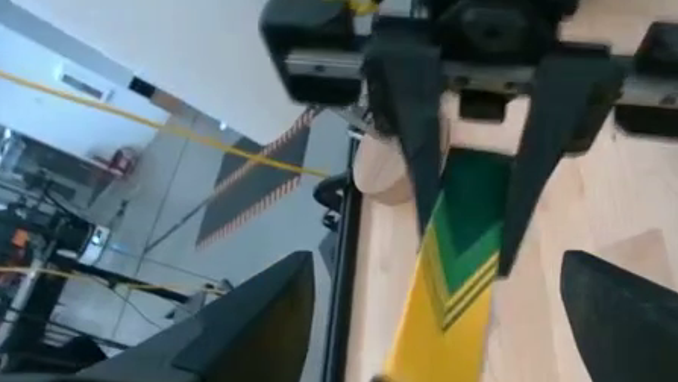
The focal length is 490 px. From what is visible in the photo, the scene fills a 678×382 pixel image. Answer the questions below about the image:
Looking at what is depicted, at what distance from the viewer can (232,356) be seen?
69 millimetres

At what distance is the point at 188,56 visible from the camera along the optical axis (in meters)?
0.460

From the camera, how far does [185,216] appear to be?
433.3 centimetres

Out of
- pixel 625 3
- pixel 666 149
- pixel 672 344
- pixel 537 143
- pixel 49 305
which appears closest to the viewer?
pixel 672 344

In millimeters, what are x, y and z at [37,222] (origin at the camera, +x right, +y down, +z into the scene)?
(-1501, 156, 2634)

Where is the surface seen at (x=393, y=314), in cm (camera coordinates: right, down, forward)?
(5.8, 12.9, 51.1)

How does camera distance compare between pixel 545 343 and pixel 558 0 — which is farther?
pixel 545 343

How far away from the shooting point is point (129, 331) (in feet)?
11.797

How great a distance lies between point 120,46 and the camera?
460 mm

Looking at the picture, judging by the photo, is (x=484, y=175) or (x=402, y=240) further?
(x=402, y=240)

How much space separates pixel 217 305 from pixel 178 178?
16.672ft

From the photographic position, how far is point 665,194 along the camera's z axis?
1.064 feet

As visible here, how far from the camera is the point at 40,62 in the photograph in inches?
194.10

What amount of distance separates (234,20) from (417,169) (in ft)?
1.107

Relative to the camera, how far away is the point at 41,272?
2594 millimetres

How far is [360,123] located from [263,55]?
159mm

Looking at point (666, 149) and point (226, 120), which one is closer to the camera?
point (666, 149)

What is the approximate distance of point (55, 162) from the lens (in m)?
5.105

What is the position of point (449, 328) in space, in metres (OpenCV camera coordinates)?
(0.030, 0.038, 0.132)

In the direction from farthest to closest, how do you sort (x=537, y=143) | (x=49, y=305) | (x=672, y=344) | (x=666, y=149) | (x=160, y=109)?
(x=160, y=109) → (x=49, y=305) → (x=666, y=149) → (x=537, y=143) → (x=672, y=344)

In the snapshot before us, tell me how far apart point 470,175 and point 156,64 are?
0.382 metres

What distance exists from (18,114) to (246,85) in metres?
5.371

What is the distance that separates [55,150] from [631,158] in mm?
5608
